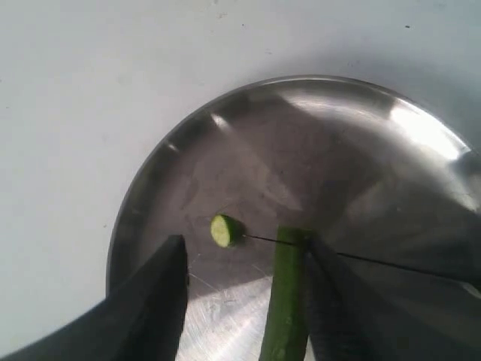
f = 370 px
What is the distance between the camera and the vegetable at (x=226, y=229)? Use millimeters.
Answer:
244mm.
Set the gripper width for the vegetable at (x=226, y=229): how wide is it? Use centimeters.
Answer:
2.2cm.
